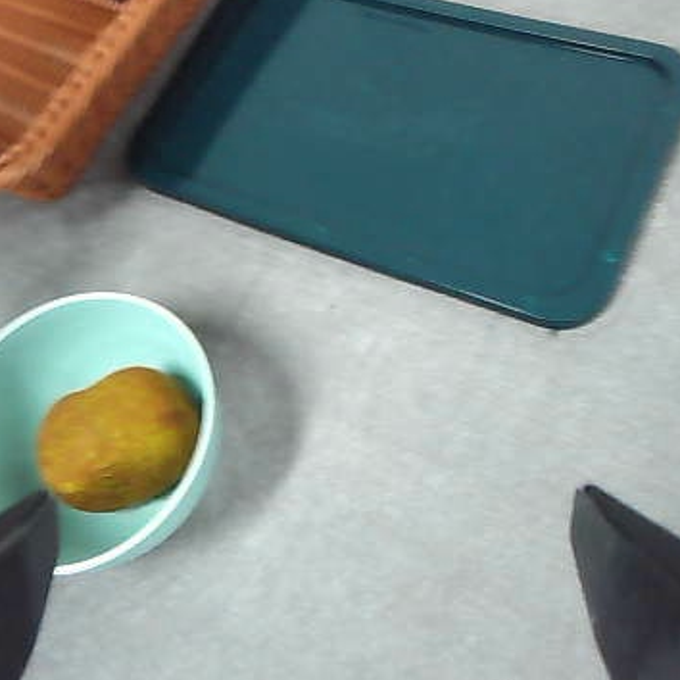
Lateral offset, tool tip to the tray at pixel 425,129 (millimetres)?
Answer:
right 56 millimetres
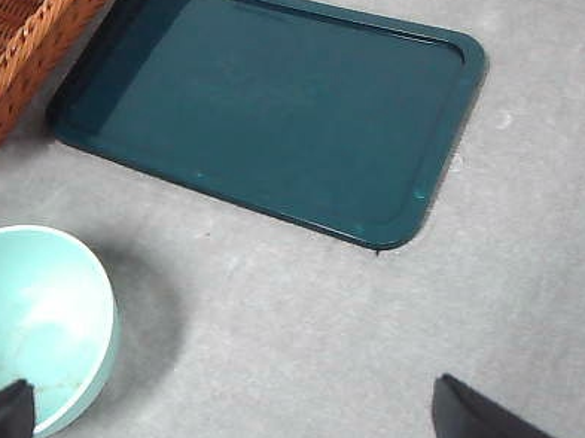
Lateral offset, tool tip to the bowl at pixel 6,324 (millimetres)?
Answer:
left 138 millimetres
